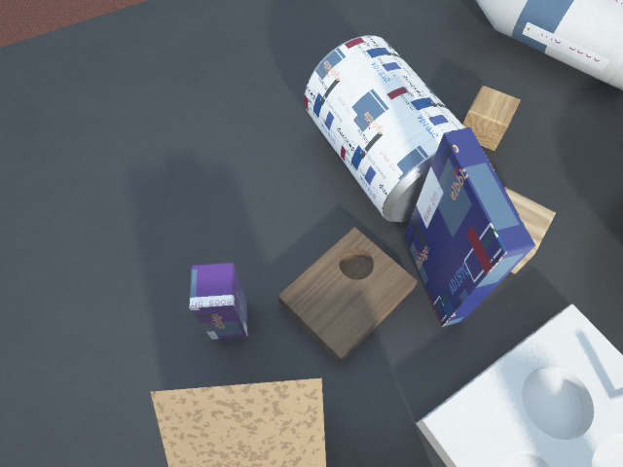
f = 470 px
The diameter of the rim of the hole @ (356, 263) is 2.2 centimeters.
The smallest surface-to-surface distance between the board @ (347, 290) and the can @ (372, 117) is 1.7 centimeters.
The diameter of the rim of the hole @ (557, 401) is 3.8 centimeters.
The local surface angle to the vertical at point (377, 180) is 19 degrees.
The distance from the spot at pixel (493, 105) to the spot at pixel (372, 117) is 11.1 centimeters.
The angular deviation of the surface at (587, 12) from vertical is 51 degrees.
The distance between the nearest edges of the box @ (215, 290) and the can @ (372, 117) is 9.8 centimeters.
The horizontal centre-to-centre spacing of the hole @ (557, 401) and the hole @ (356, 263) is 13.5 centimeters.
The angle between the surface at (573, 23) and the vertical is 30 degrees.
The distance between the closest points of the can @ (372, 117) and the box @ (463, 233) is 0.6 centimeters.
